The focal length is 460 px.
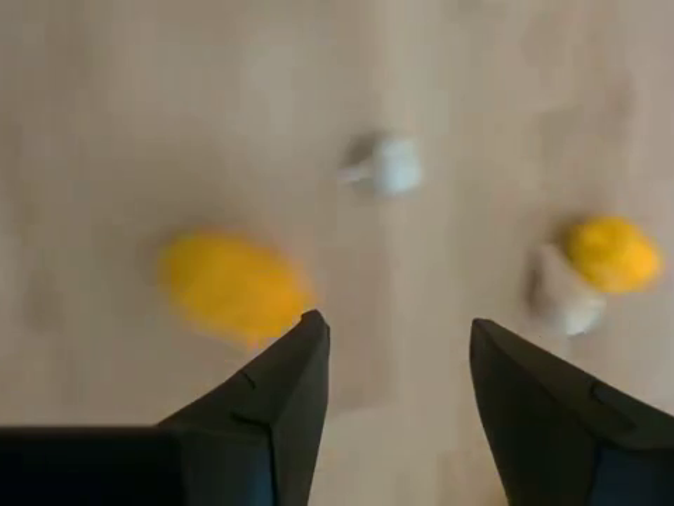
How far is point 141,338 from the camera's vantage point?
25.7cm

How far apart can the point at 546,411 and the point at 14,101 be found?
0.841ft

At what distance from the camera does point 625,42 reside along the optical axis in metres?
0.297

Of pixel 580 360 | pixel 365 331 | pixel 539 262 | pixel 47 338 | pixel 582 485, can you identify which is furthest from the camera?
pixel 580 360

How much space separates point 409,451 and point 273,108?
0.805ft

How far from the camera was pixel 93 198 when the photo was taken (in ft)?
0.778

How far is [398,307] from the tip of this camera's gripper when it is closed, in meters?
0.187

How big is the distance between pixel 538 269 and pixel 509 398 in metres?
0.258

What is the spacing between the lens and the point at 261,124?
0.820 ft

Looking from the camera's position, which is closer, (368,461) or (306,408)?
(306,408)

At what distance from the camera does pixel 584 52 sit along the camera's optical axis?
0.290 meters

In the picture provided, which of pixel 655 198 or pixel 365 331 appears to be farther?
pixel 655 198

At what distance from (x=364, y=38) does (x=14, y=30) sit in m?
0.168

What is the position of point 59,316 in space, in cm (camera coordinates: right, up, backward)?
(-14.5, -3.3, -24.5)

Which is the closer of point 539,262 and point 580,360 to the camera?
point 539,262

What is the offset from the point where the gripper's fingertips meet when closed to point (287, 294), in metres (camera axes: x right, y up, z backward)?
(-0.042, -0.002, -0.127)

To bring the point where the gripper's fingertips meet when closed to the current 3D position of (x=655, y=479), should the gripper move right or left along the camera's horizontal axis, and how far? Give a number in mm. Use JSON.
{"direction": "right", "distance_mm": 19}

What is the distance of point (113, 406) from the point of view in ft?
0.855

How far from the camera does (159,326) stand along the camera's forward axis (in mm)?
258

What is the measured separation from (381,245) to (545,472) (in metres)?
0.215

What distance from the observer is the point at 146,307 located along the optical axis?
0.255m

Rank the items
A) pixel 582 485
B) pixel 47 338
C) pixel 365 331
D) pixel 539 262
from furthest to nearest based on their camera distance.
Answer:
1. pixel 539 262
2. pixel 365 331
3. pixel 47 338
4. pixel 582 485

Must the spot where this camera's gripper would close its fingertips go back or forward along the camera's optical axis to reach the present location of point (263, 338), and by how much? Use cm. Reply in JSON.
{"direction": "forward", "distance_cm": 13.3}

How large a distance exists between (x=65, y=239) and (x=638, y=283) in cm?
34.3

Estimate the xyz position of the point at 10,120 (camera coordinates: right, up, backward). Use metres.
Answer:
(-0.154, 0.063, -0.222)

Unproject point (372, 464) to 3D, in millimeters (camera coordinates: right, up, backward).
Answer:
(25, -147, -313)

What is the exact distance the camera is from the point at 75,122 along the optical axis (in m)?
0.228
